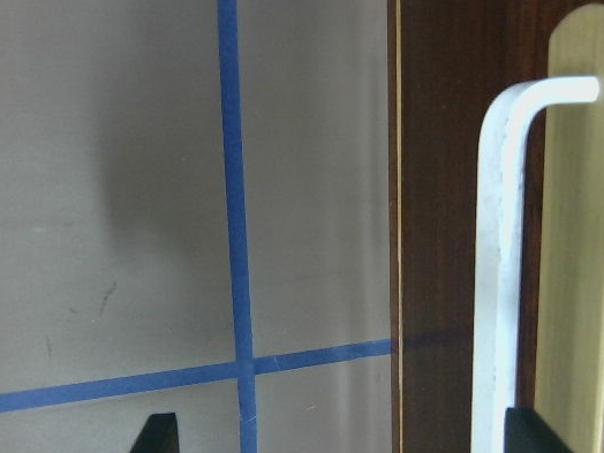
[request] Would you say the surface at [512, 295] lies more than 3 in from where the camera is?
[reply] Yes
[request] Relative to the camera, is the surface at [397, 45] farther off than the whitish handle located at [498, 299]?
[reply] Yes
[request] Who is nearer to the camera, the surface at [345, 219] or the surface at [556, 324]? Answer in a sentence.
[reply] That's the surface at [556, 324].
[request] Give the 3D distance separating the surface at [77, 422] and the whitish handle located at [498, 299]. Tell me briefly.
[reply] About 9.1 in apart.
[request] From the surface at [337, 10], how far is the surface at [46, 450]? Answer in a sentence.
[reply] That's roughly 11.1 in.
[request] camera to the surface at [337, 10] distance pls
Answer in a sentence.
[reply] It's about 11.5 in away.
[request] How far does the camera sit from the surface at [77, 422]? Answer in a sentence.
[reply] That's 11.1 in.
